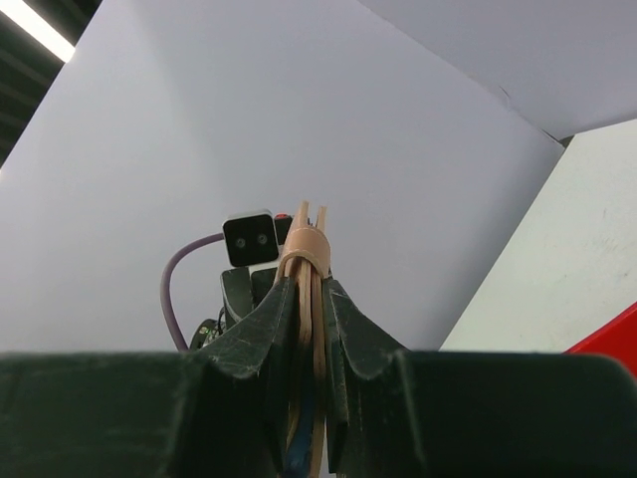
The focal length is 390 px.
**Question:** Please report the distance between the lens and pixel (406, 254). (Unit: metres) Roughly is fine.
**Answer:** 0.84 meters.

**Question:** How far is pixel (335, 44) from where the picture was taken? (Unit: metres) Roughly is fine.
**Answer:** 0.80 meters.

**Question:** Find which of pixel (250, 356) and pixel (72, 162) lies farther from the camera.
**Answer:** Pixel (72, 162).

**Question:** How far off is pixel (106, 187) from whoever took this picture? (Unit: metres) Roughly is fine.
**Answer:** 0.76 meters.

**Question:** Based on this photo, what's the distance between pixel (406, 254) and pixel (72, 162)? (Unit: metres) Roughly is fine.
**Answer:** 0.69 meters.

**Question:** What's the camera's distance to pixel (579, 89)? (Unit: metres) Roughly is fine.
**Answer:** 0.69 meters.

